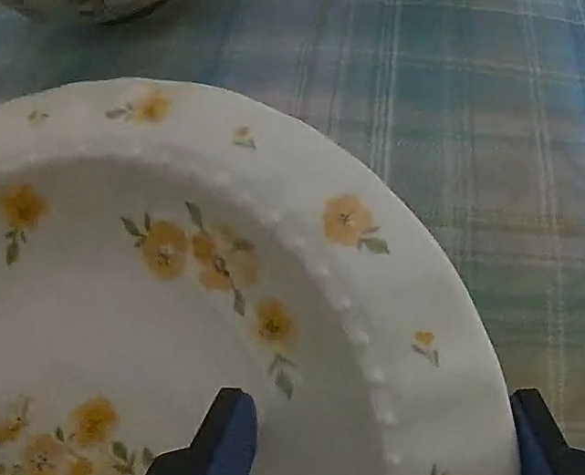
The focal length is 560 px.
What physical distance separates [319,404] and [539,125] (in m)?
0.115

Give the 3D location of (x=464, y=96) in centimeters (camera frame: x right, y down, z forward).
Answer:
(5.5, -4.7, 17.4)

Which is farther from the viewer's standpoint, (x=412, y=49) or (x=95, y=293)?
(x=412, y=49)

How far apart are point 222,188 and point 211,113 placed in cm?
2.3

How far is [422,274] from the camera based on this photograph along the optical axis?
0.370 feet

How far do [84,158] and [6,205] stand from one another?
29mm

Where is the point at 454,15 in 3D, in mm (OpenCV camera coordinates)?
(58, -83, 192)

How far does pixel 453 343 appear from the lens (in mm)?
106

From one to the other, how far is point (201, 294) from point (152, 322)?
0.016m

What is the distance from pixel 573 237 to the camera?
14.8 cm

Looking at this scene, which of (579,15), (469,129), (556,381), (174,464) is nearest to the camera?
(174,464)

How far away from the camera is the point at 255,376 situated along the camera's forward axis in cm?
13.0

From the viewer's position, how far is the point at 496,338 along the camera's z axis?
0.138m

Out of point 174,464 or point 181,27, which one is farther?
point 181,27

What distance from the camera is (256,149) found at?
0.429 ft

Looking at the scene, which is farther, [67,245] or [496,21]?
[496,21]

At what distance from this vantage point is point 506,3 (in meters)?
0.193

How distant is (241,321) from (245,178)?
0.034 meters

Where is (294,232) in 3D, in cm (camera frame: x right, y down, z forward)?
(0.0, -0.1, 12.0)

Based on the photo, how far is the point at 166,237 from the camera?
0.139 metres

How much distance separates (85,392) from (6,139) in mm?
72

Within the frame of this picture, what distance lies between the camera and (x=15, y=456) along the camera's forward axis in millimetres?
133

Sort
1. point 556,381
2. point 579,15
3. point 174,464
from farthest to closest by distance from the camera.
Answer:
point 579,15 > point 556,381 > point 174,464
